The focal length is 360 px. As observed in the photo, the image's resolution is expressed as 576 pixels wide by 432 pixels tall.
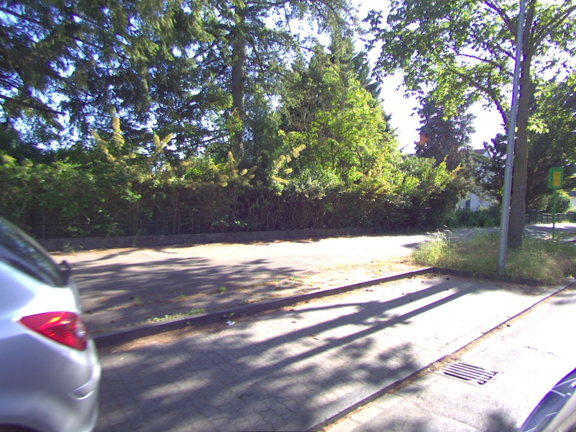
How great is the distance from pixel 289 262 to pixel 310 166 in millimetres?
6600

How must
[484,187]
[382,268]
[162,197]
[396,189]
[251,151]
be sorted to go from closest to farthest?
[382,268] < [162,197] < [251,151] < [396,189] < [484,187]

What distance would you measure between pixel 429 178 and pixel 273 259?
13.7 metres

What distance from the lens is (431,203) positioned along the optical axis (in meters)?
17.5

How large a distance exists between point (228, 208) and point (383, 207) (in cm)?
684

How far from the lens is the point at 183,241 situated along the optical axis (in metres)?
9.22

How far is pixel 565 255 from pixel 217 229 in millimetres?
8976

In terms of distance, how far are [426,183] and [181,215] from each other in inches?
492

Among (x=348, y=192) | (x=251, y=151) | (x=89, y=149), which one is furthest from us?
(x=348, y=192)

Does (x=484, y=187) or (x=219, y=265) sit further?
(x=484, y=187)

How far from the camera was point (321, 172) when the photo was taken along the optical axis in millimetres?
13083

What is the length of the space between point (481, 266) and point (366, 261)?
251 cm

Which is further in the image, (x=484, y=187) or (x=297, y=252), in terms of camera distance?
(x=484, y=187)

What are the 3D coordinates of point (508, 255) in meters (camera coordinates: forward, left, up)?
(8.71, -5.22, -0.89)

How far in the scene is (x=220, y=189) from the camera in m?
10.0

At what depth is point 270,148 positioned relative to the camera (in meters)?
12.1

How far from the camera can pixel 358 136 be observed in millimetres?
14296

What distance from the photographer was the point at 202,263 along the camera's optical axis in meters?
6.71

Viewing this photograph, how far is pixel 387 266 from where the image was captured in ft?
24.5

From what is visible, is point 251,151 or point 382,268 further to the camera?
point 251,151

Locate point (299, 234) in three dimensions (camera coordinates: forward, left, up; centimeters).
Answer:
(1208, -39, -59)

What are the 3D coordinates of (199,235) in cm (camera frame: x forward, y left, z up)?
(955, 239, -50)

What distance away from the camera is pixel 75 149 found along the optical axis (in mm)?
10516
